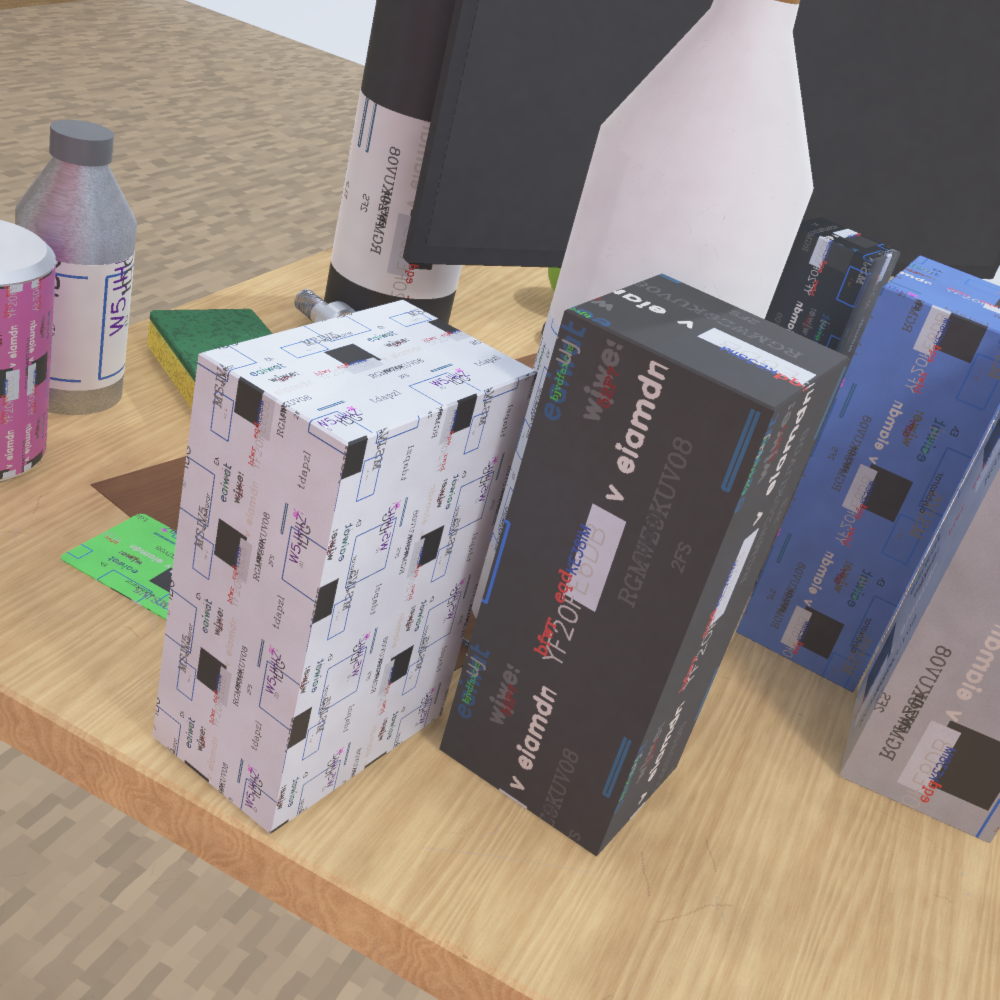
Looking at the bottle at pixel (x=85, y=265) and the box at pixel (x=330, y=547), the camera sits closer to the box.
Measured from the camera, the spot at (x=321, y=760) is 0.441 meters away.
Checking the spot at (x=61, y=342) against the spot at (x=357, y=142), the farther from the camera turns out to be the spot at (x=357, y=142).
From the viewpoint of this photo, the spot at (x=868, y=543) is 0.570 meters away.
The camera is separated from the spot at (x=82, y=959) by 1.427 meters.
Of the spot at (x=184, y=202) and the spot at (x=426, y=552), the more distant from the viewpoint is the spot at (x=184, y=202).
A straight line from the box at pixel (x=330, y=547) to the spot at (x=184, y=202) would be 3.463 meters long.
